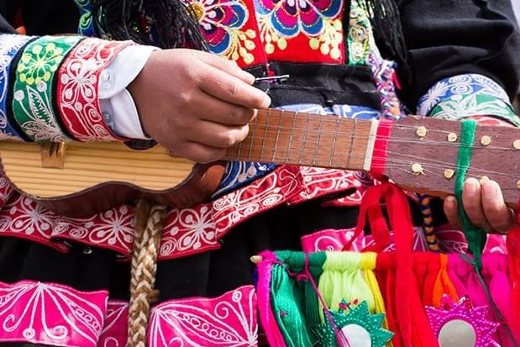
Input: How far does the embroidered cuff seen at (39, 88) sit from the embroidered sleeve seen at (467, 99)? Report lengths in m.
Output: 0.4 m.
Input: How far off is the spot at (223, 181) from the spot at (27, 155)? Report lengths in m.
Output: 0.2 m.
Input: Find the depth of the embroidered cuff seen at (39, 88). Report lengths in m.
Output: 1.5 m.
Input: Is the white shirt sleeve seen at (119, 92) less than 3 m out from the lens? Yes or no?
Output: Yes.
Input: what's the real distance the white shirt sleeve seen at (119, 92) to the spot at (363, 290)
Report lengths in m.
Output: 0.3 m.
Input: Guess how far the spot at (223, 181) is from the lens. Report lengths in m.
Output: 1.5 m.
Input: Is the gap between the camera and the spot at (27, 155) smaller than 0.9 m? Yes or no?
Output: No.
